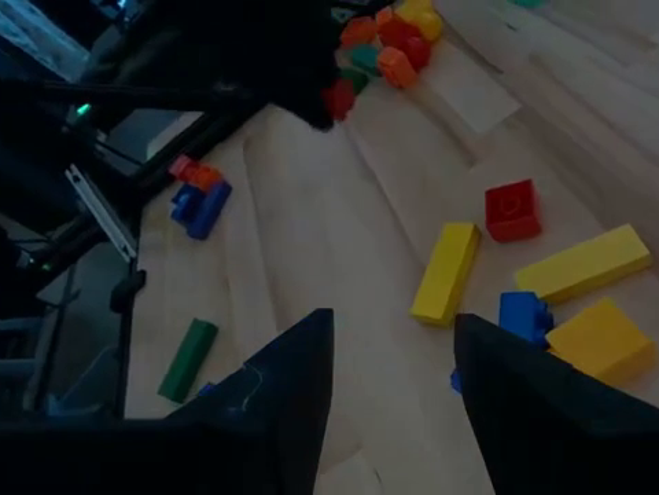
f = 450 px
1. Is the small red block at x=510, y=200 too wide relative to a 0.05 metres gripper opening? Write 1 for yes and 0 for no.
0
2. Can you confirm whether the chunky yellow block at x=437, y=301 is wider than 0.016 metres? Write 1 for yes and 0 for no.
1
3. In camera-relative terms, what left/right, up/down and forward/back movement carries the small red block at x=510, y=200 to the position of the chunky yellow block at x=437, y=301? (Unit: meters) Positive means left and down and forward.
+0.05, +0.07, +0.00
